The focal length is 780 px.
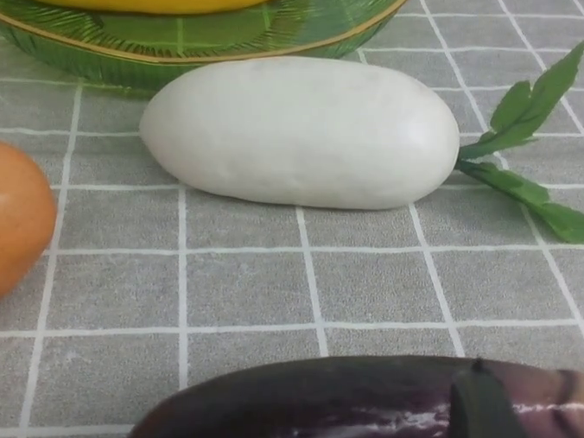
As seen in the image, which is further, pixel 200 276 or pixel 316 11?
pixel 316 11

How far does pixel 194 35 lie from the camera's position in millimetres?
420

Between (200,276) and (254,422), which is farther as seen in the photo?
(200,276)

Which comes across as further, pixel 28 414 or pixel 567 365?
pixel 567 365

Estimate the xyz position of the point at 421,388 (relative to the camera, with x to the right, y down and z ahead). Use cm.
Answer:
(3.5, 4.6, 21.2)

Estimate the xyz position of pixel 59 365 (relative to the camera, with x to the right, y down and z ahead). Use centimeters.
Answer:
(-7.6, 4.8, 25.4)

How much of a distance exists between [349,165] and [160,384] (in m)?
0.108

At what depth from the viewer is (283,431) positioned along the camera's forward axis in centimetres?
19.4

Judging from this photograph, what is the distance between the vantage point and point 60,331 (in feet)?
0.868

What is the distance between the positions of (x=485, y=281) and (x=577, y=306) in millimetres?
34

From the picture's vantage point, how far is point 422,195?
0.321 meters

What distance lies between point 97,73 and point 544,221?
206mm

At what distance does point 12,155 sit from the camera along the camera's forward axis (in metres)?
0.253

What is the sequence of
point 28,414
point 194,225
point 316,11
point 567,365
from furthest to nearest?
point 316,11 → point 194,225 → point 567,365 → point 28,414

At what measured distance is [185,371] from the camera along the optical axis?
0.257m

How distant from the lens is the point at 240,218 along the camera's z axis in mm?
316

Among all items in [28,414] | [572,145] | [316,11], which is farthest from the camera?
[316,11]

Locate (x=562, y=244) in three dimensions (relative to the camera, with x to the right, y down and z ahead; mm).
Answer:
(109, 11, 321)

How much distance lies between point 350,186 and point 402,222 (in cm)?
3.2

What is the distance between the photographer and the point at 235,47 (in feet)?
1.366

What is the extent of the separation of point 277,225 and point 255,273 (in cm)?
2.9

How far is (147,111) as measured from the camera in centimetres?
31.6

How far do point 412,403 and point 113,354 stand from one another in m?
0.105
